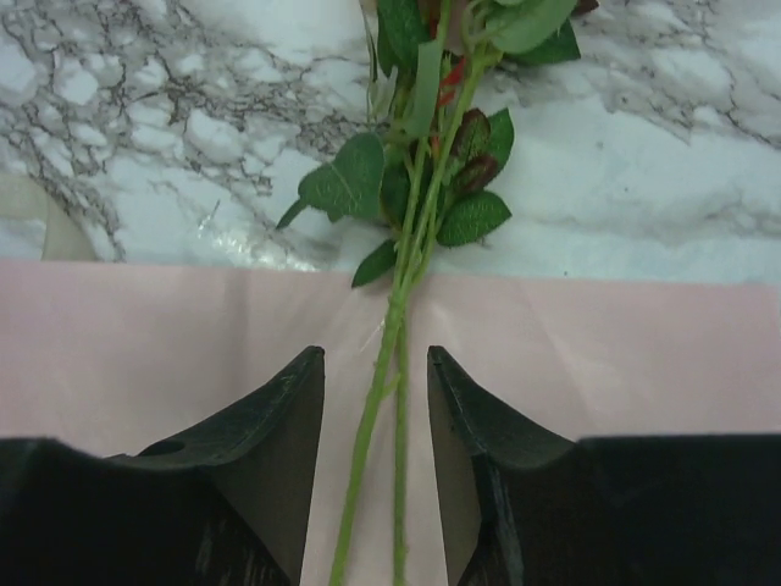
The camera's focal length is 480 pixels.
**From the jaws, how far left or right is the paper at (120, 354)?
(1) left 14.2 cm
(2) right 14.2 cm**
1

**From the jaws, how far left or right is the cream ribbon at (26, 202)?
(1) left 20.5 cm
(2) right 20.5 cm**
1

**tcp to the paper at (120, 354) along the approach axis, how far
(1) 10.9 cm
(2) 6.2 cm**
2

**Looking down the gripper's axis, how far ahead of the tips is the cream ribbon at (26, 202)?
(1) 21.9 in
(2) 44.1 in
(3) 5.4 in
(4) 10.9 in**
3

